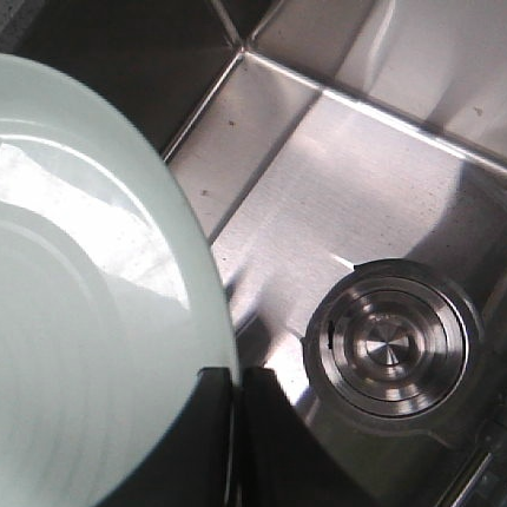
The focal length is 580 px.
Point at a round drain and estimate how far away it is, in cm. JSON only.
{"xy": [393, 336], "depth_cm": 42.9}
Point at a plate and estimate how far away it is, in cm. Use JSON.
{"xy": [44, 303], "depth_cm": 15.5}
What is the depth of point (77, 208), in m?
0.156
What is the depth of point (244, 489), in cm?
9.9
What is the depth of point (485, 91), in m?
0.383
